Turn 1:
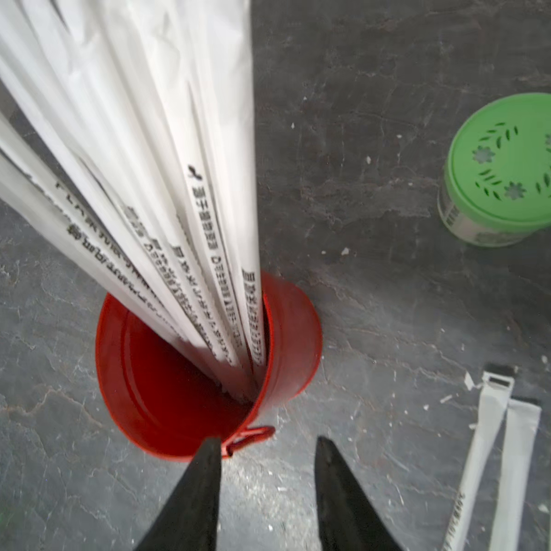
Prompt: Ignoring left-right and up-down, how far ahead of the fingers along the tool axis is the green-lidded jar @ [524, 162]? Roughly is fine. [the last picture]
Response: ~104 mm

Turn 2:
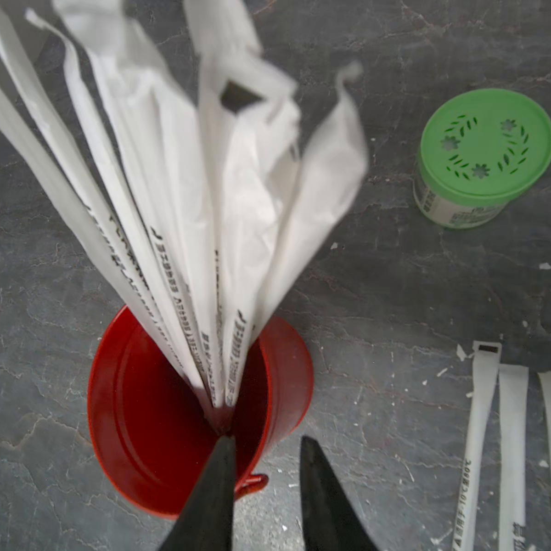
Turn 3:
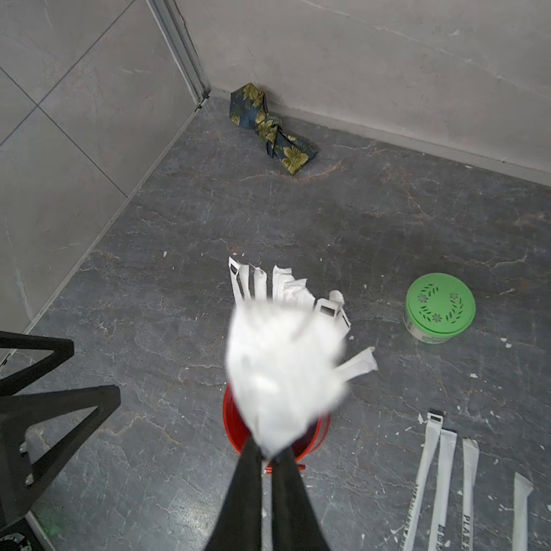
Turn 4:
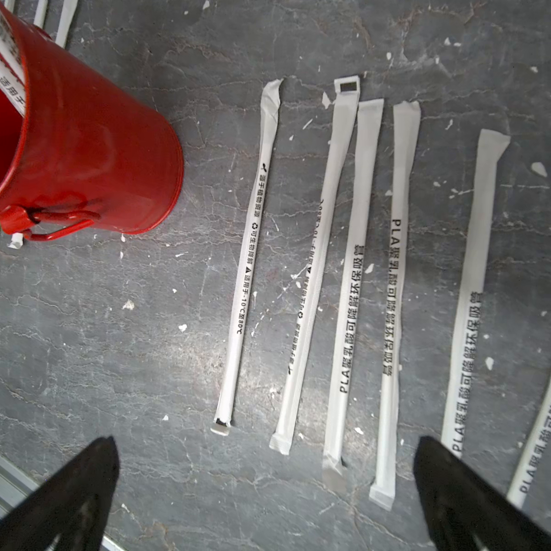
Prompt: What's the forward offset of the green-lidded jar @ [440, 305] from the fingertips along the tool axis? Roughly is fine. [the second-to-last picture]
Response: ~229 mm

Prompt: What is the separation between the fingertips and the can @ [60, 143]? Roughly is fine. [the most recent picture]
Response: ~151 mm

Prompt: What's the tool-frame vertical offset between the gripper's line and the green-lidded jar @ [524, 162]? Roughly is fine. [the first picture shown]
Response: 66 mm up

